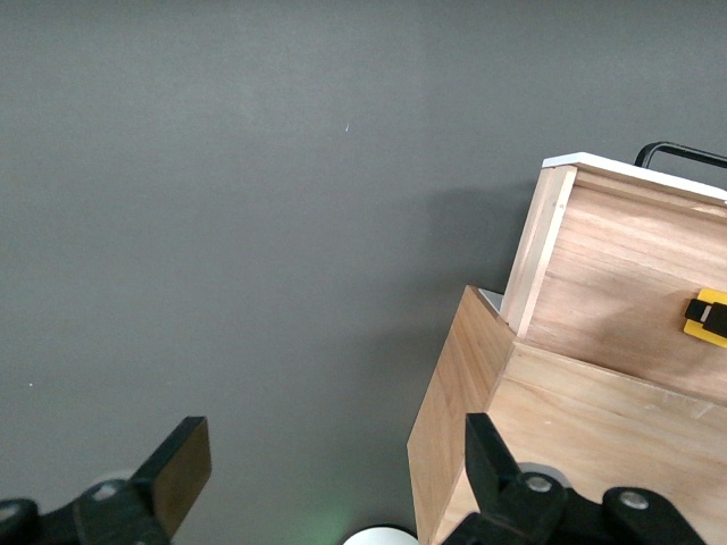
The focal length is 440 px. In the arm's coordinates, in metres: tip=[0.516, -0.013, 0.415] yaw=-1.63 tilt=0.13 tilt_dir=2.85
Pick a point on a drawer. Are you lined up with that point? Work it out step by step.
Drawer: pixel (619, 267)
Spot straight below the gripper: (368, 254)
Offset right in the image ≈ 0.261 m
Offset up in the image ≈ 0.005 m (measured in the arm's xy plane; from this camera angle, the point appears below the landing spot)
Image right, in the arm's axes = (cos(yaw), sin(yaw)) = (cos(-1.63), sin(-1.63)) = (-0.059, -0.998)
Image up, in the arm's axes = (-sin(yaw), cos(yaw)) = (0.998, -0.059)
Move = offset right × image right + offset up × image up = 0.261 × (-0.059, -0.998) + 0.005 × (0.998, -0.059) = (-0.010, -0.261) m
Goal = tip + move = (0.516, -0.013) + (-0.010, -0.261) = (0.506, -0.274) m
Distance to move = √((-0.010)² + (-0.261)²) = 0.261 m
Lined up (within 0.02 m)? 0.261 ≥ 0.02, so no
